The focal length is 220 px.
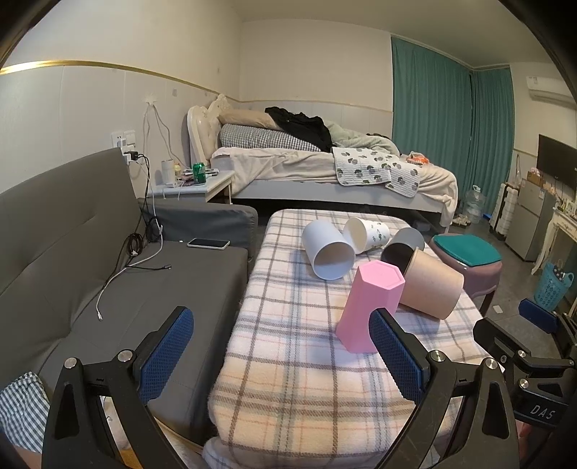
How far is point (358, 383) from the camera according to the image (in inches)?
7.58

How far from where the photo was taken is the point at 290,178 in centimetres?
148.8

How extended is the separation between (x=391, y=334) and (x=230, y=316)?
57.1cm

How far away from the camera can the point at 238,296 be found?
691 mm

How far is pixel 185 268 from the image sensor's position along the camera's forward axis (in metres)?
0.716

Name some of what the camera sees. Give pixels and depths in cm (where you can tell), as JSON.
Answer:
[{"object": "grey cup", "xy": [402, 245], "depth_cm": 32.7}, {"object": "grey sofa", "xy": [90, 253], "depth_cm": 54.3}, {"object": "plaid-covered table", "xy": [307, 379], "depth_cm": 20.2}, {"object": "pink hexagonal cup", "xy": [368, 307]}, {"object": "tan cup", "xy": [431, 289], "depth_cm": 23.9}, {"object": "leaf-printed white cup", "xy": [368, 233], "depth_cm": 39.1}]

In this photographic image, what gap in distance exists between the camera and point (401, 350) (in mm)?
71

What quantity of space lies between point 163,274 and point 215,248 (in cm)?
22.8

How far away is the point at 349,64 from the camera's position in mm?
2109

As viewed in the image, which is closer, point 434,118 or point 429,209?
point 429,209

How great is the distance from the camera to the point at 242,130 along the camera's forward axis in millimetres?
1607

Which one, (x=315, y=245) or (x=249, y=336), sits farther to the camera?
(x=315, y=245)

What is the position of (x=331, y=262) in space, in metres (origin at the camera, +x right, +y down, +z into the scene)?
(0.088, 0.025, 0.372)

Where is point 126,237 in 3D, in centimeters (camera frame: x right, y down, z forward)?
(-60.2, -4.0, 71.8)

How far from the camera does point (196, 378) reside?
0.384 meters

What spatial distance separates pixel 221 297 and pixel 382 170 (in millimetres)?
1368

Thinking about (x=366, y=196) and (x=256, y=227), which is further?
(x=366, y=196)

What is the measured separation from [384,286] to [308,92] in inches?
118.64
